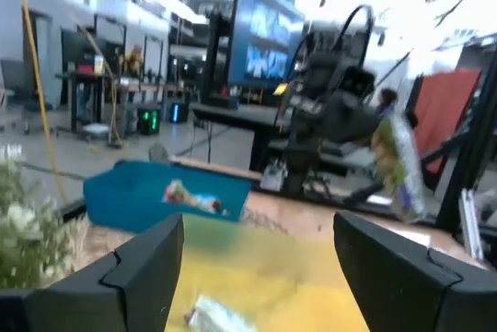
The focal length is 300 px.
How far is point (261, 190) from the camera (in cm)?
77.1
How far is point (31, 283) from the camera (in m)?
0.159
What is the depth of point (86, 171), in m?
3.279
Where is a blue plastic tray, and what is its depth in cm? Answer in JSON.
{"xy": [122, 181], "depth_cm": 58.5}
